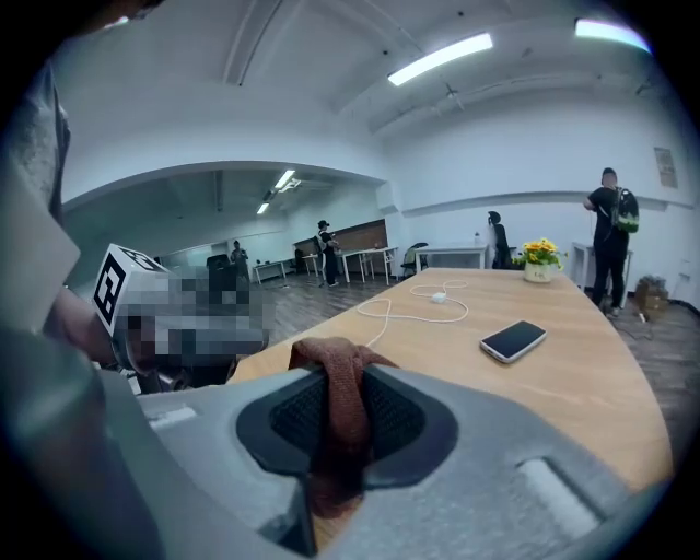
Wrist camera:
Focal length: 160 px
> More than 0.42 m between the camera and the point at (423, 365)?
nope
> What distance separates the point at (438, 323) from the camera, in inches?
15.7
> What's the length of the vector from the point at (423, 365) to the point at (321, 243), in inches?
145.4
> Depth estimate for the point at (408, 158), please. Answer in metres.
2.666
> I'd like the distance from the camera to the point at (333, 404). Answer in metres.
0.081
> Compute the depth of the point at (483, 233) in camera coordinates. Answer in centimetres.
230.2
